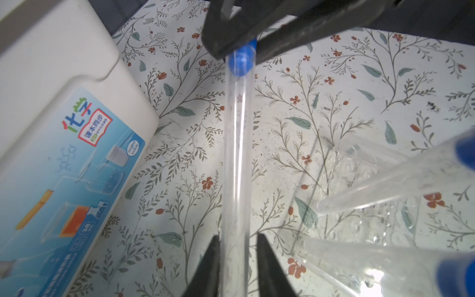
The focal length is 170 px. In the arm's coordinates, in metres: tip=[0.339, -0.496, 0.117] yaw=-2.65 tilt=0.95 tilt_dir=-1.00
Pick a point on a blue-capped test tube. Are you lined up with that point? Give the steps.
Blue-capped test tube: at (241, 60)
Where the gripper would land, going straight down: (236, 245)
Error right in the image: about 0.008 m
Error up in the image: about 0.079 m
Image right, in the arm's axes = (cos(yaw), sin(yaw)) = (cos(-2.65), sin(-2.65)) = (-0.882, -0.472)
Image up, in the arm's axes = (-sin(yaw), cos(yaw)) = (0.472, -0.882)
Move = error right * image right + error up * image up = 0.008 * (-0.882, -0.472) + 0.079 * (0.472, -0.882) = (0.030, -0.073) m
Target = tip + move = (0.339, -0.496) + (0.030, -0.073) = (0.369, -0.569) m
Length of the move = sqrt(0.030^2 + (-0.073)^2) = 0.079 m
Lined up (within 0.02 m)? 0.079 >= 0.02, so no
